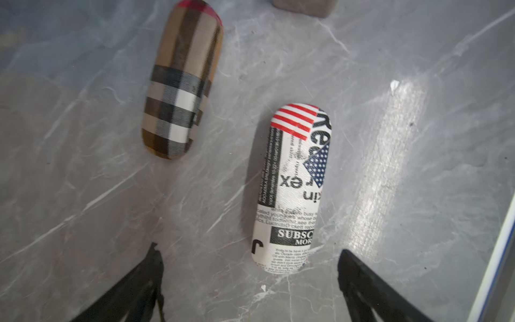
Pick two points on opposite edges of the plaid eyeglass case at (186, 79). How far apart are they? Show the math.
Physical size ~ 6.1 cm
Edges: (152, 70), (210, 86)
Size in the image = sqrt((210 - 152)**2 + (86 - 70)**2) = 60 px
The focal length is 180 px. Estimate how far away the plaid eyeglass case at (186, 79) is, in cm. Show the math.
Depth = focal length * physical size / size in the image = 180 * 6.1 / 60 = 18.3 cm
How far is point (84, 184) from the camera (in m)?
0.26
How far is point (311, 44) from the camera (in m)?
0.19
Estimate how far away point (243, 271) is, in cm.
21.9
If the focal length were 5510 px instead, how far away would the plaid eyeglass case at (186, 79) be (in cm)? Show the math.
Depth = focal length * physical size / size in the image = 5510 * 6.1 / 60 = 560.2 cm
